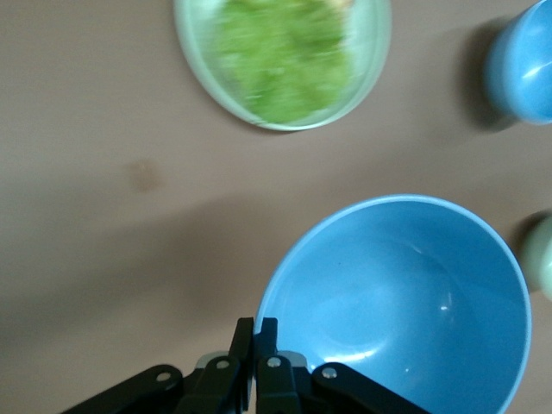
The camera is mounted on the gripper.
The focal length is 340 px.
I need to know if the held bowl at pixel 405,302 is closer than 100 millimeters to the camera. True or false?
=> false
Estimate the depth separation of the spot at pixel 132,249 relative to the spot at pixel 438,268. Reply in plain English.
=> It's 151 millimeters farther away.
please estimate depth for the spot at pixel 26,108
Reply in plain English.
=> 286 millimeters from the camera.
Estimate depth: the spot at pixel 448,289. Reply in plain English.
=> Somewhere near 186 millimeters.
